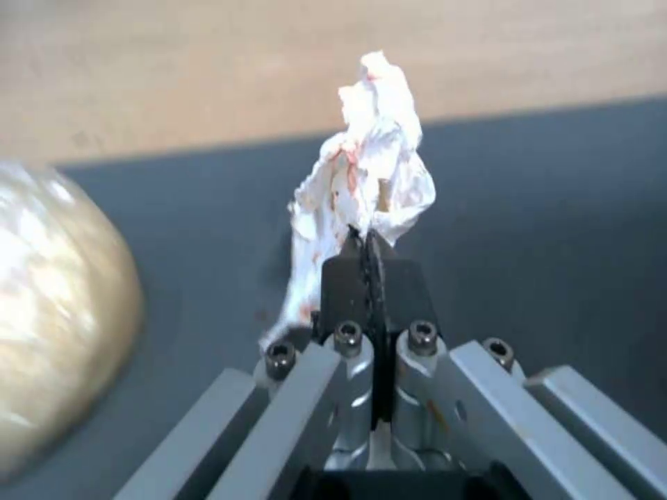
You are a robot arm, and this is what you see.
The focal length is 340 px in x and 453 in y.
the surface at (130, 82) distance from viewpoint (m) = 0.243
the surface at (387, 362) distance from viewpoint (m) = 0.099
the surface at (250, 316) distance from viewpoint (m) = 0.139
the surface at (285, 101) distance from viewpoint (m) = 0.232
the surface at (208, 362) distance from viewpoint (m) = 0.127
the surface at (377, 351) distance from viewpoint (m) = 0.101
